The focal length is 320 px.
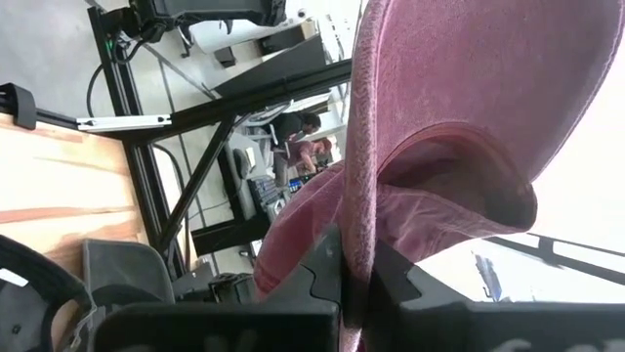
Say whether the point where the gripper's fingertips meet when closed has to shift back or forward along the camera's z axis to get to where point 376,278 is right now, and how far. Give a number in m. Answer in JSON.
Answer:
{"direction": "back", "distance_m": 0.040}

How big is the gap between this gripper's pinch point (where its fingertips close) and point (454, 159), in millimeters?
97

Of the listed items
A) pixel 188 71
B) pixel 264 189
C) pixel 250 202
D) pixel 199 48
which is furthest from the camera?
pixel 199 48

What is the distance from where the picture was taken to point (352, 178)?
82mm

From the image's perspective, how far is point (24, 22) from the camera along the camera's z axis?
154.8cm

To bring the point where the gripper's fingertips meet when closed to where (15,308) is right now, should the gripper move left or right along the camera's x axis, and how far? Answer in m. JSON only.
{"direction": "left", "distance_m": 0.303}

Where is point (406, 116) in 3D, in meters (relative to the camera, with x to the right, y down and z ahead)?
(0.046, -0.030, 0.156)

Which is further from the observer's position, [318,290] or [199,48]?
[199,48]

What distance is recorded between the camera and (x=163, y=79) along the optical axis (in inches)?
115.25

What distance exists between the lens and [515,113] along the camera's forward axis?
0.166m

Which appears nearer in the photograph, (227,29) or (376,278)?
(376,278)

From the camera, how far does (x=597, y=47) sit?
0.152 meters

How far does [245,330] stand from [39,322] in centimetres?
42.5

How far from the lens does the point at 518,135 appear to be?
0.167 metres

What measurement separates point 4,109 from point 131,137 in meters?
0.224

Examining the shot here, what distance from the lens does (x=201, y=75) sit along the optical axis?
3974 mm

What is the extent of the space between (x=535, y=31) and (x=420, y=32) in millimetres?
65

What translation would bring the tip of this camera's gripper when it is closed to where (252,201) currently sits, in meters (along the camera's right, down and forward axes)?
(-0.244, 0.074, 1.101)

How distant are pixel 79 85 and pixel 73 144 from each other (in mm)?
1679

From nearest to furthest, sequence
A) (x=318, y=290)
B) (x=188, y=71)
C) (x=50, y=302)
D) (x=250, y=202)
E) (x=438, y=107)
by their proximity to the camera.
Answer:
1. (x=318, y=290)
2. (x=438, y=107)
3. (x=50, y=302)
4. (x=250, y=202)
5. (x=188, y=71)

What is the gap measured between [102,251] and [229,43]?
156.78 inches

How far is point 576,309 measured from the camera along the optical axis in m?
0.035

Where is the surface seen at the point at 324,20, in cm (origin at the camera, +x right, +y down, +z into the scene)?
(14.7, -207.1, 414.2)

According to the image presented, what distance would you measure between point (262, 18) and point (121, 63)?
318 mm

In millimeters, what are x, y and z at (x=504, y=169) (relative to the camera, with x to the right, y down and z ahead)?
(100, -4, 164)

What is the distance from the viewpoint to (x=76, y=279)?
1.140 feet
